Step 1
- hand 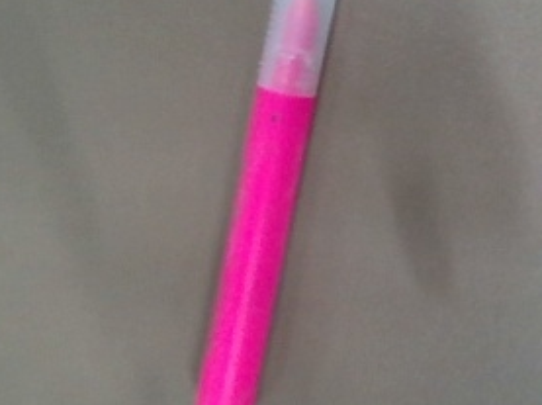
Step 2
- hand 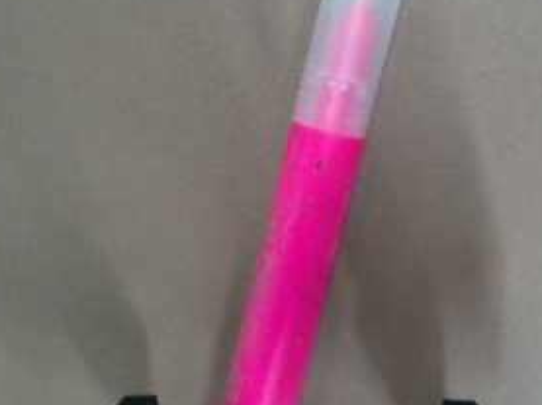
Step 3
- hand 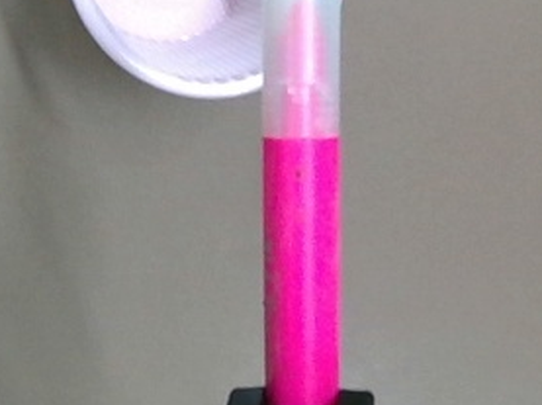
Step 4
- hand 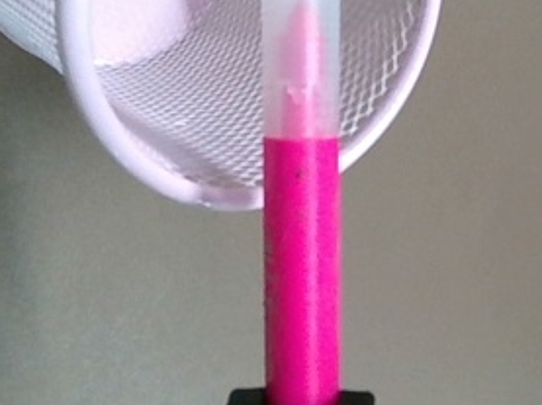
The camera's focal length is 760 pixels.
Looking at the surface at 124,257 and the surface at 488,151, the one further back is the surface at 488,151.
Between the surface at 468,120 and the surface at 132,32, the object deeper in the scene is the surface at 468,120.
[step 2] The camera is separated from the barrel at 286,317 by 5.8in.
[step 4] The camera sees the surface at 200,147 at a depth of 7.5in.
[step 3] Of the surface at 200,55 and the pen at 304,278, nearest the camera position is the pen at 304,278.
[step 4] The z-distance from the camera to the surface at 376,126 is 7.3in.
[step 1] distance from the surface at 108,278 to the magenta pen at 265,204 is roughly 2.2in
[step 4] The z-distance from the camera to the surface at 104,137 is 5.8in.
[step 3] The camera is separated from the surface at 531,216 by 17.2in.
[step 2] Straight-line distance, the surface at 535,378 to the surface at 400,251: 1.6in.
